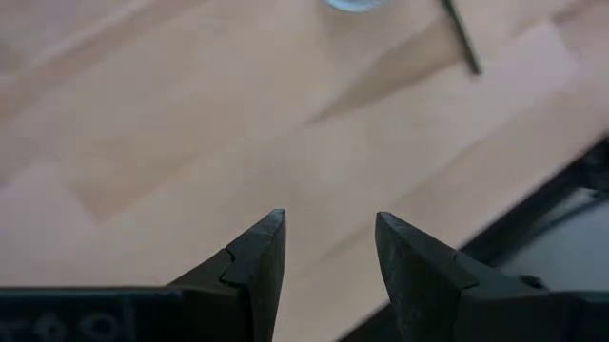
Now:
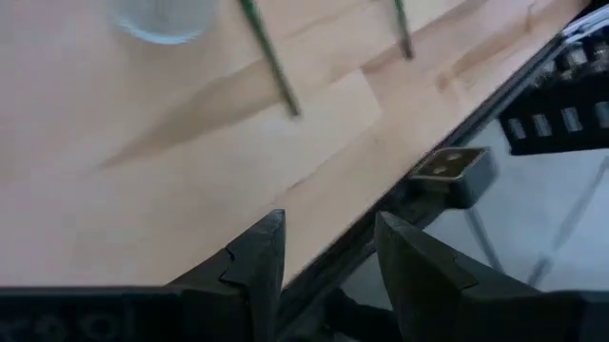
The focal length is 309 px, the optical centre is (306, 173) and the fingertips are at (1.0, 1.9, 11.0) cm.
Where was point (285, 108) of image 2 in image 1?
[465, 67]
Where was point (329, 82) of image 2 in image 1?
[513, 35]
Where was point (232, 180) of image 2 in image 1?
[412, 141]
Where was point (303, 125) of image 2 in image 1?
[483, 83]
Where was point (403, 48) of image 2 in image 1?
out of view
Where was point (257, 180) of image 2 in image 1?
[435, 140]
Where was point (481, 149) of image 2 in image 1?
out of view
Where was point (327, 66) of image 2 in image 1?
[512, 17]
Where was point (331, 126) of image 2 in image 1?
[514, 84]
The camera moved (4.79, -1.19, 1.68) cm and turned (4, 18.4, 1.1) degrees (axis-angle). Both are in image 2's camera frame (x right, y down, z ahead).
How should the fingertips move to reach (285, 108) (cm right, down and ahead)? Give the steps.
Match in image 1: (465, 67)
Lens distortion: small
Corrected for the turn = (465, 67) rotated by (-4, -18.4, -1.1) degrees = (351, 98)
Shift in x = 351 − 285 = 66 px
Pixels from centre = 351 − 306 = 45 px
Depth = (focal length × move right − pixels from centre × move ahead) / shift = (309 × 4.79 − 45 × 1.68) / 66 = (1480.11 − 75.6) / 66 = 1404.51 / 66 = 21.3 cm
Right of the camera = (x − centre x) × depth / focal length = (285 − 306) × 21.3 / 309 = -1.4 cm
Down from the camera = (y − centre y) × depth / focal length = (108 − 173) × 21.3 / 309 = -4.5 cm
Offset = (right, down, depth) − fingertips = (-1.4, -4.5, 21.3) − (1.0, 1.9, 11.0) = (-2.4, -6.4, 10.3) cm
Between the fingers? no
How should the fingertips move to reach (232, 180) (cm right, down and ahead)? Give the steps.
Match in image 1: (412, 141)
Lens distortion: small
Corrected for the turn = (412, 141) rotated by (-4, -18.4, -1.1) degrees = (308, 163)
Shift in x = 308 − 232 = 76 px
Pixels from centre = 308 − 306 = 2 px
Depth = (focal length × move right − pixels from centre × move ahead) / shift = (309 × 4.79 − 2 × 1.68) / 76 = (1480.11 − 3.36) / 76 = 1476.75 / 76 = 19.4 cm
Right of the camera = (x − centre x) × depth / focal length = (232 − 306) × 19.4 / 309 = -4.6 cm
Down from the camera = (y − centre y) × depth / focal length = (180 − 173) × 19.4 / 309 = 0.4 cm
Offset = (right, down, depth) − fingertips = (-4.6, 0.4, 19.4) − (1.0, 1.9, 11.0) = (-5.6, -1.5, 8.4) cm
Between the fingers? no
